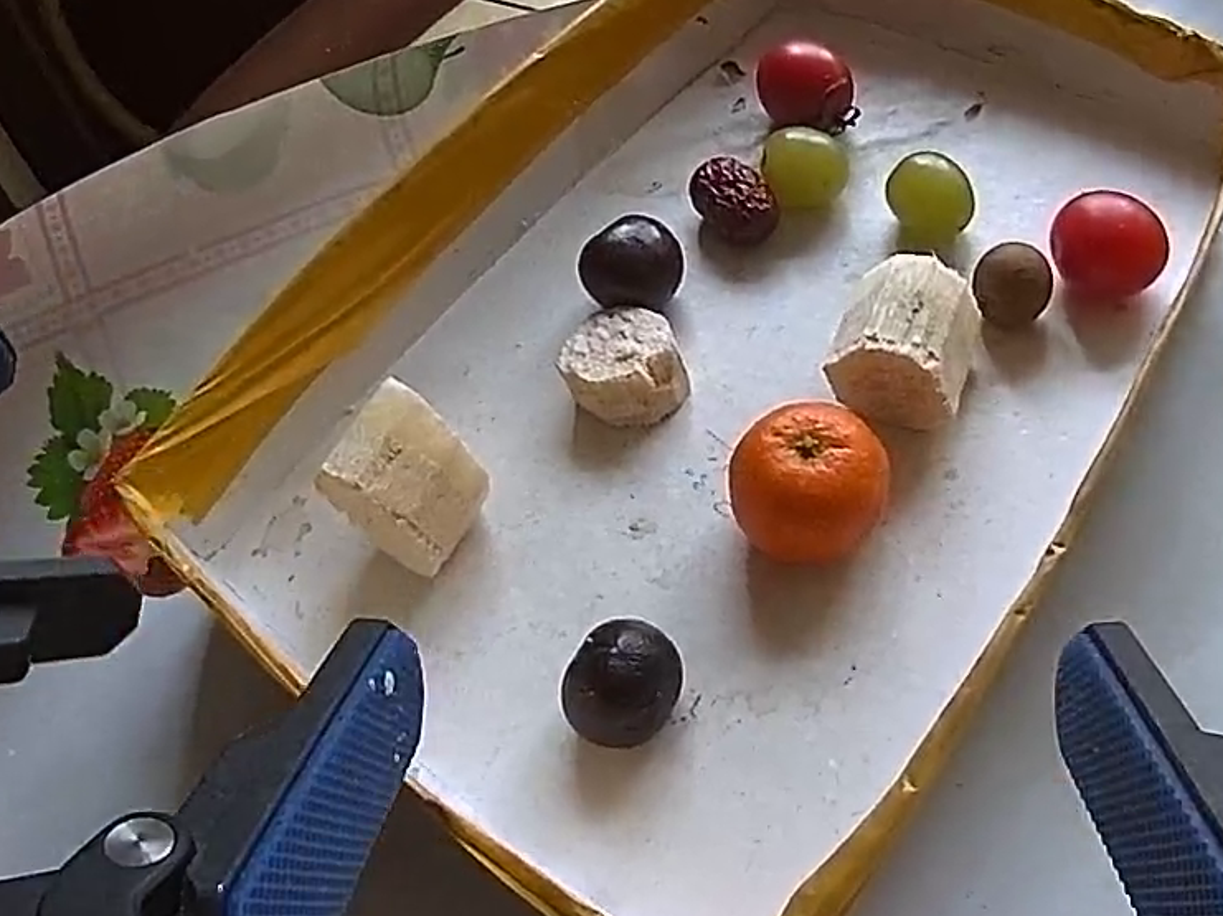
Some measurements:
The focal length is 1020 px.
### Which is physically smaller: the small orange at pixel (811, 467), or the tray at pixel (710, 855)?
the small orange

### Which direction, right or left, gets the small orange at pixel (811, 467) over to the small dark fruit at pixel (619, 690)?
left

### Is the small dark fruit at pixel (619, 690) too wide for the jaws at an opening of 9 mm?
yes

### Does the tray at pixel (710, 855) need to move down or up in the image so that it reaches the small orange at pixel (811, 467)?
up

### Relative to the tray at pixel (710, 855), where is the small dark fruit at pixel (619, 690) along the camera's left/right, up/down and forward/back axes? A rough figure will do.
left by 18 mm; up by 35 mm; forward by 5 mm

